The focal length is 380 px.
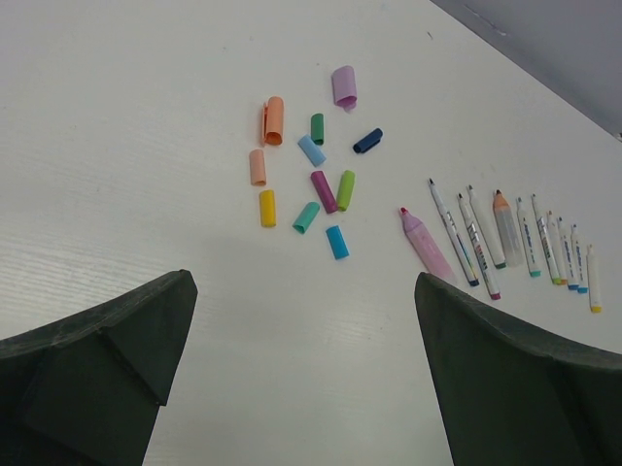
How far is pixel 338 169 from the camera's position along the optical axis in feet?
1.26

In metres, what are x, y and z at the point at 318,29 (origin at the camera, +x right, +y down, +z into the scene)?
(0.003, -0.232, 0.424)

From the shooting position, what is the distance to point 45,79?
269 millimetres

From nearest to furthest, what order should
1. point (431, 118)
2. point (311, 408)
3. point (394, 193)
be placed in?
point (311, 408)
point (394, 193)
point (431, 118)

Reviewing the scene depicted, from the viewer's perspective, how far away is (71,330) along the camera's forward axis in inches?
3.37

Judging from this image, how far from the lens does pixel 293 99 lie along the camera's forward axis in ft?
1.24

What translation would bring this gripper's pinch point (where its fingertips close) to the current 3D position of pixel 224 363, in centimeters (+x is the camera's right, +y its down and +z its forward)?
(-6.3, 7.8, 13.2)

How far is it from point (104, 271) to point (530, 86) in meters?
0.71

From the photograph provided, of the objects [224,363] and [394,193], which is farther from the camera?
[394,193]

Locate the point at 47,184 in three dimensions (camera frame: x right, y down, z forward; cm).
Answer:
(-18.1, -3.5, 25.3)

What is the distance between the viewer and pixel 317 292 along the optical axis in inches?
13.23

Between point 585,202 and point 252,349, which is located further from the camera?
point 585,202

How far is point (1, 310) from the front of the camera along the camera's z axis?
22.5cm

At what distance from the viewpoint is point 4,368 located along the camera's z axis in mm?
61

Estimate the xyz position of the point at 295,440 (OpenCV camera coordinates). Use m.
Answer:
(-0.015, 0.158, 0.293)

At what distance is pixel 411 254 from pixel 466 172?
0.538ft

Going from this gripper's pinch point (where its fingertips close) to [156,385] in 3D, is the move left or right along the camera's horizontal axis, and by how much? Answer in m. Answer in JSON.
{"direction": "left", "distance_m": 0.045}

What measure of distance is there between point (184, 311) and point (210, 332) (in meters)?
0.15

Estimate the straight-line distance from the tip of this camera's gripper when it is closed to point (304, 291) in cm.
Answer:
18.3

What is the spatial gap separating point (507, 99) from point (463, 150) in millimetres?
180

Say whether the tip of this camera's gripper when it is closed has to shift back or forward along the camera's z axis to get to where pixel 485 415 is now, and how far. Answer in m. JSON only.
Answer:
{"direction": "back", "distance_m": 0.062}

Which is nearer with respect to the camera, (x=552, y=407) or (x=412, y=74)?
(x=552, y=407)

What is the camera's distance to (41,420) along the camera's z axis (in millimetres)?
70

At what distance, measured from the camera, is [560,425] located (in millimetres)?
62

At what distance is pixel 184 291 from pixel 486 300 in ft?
1.31

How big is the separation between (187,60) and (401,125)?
248 mm

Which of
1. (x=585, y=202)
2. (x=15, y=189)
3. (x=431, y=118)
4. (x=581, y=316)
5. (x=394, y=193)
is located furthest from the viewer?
(x=585, y=202)
